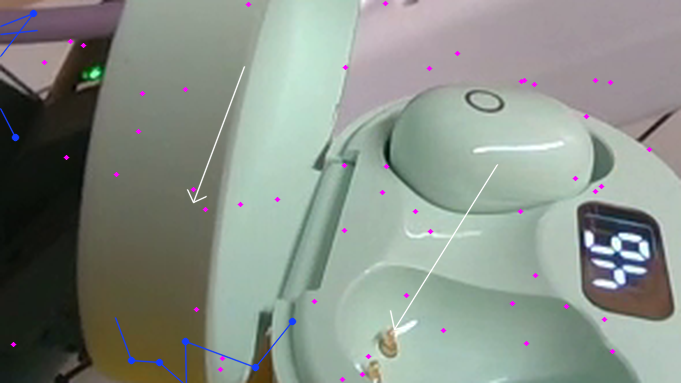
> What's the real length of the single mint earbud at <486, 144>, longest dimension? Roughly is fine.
about 21 millimeters
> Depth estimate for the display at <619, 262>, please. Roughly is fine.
about 85 millimeters
